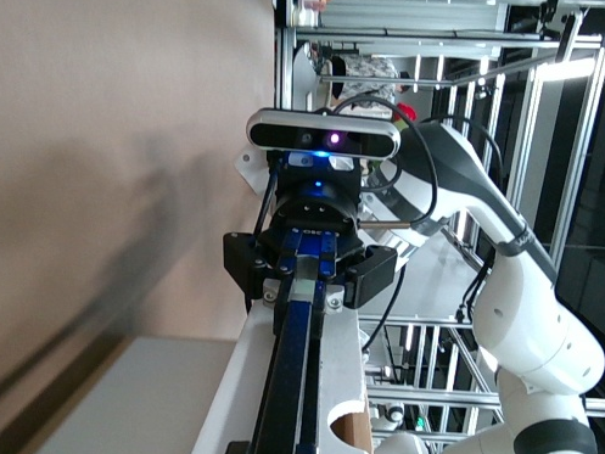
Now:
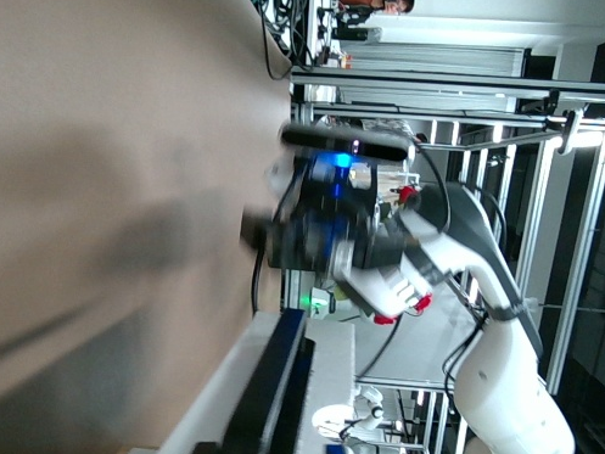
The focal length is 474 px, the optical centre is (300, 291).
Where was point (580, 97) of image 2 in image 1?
[580, 1]
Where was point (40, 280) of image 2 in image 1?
[23, 120]
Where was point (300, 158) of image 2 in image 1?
moved
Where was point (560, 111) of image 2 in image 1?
[559, 16]
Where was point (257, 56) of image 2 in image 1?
out of view
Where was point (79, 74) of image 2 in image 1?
out of view
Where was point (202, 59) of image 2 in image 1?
out of view
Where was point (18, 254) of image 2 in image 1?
out of view
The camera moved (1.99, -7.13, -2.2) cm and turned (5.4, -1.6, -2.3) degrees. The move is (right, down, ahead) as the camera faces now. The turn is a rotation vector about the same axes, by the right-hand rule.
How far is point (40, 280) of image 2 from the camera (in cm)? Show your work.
Match in image 1: (23, 120)
Lens distortion: small
With the camera's turn undone = (23, 120) rotated by (-5.4, 1.6, 2.3) degrees = (54, 161)
Shift in y = 161 - 280 = -119 px
Pixels from centre = 161 - 291 = -130 px
Depth = (focal length * move down - pixels from centre * move ahead) / shift = (474 * (-7.13) - (-130) * (-2.2)) / (-119) = (-3379.62 - 286) / (-119) = -3665.62 / (-119) = 30.8 cm
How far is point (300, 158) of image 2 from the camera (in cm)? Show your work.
Match in image 1: it moved, so can't triangulate
Depth by eye ~ 42.5 cm
